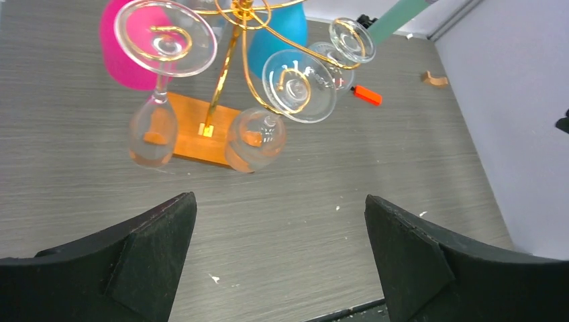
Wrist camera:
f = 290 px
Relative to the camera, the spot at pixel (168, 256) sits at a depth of 11 centimeters.
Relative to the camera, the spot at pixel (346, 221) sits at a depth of 61 centimeters.
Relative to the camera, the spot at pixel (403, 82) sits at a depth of 83 centimeters.
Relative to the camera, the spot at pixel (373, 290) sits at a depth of 58 centimeters.
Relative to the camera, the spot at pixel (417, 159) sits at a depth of 75 centimeters.
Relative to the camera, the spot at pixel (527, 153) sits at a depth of 75 centimeters.
